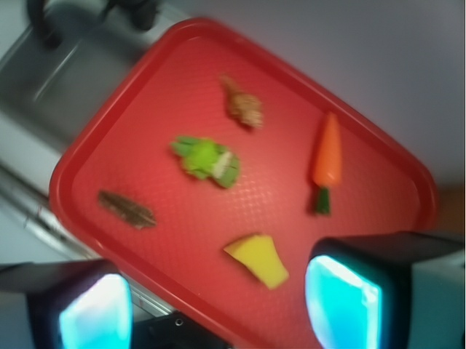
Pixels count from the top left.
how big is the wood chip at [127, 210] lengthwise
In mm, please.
I make the wood chip at [127, 210] about 65 millimetres.
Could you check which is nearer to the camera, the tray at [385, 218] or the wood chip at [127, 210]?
The wood chip is in front.
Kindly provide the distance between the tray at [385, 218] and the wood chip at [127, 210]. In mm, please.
I get 302 millimetres.
